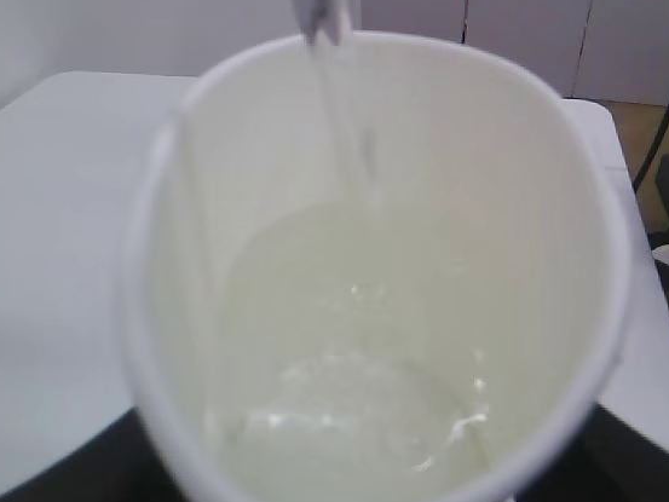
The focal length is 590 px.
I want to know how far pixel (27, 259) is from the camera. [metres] 0.418
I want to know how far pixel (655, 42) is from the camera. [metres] 2.025
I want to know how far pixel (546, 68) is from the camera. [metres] 2.157
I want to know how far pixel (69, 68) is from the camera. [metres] 0.706
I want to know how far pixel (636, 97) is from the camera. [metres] 2.158
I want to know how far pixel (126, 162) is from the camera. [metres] 0.515
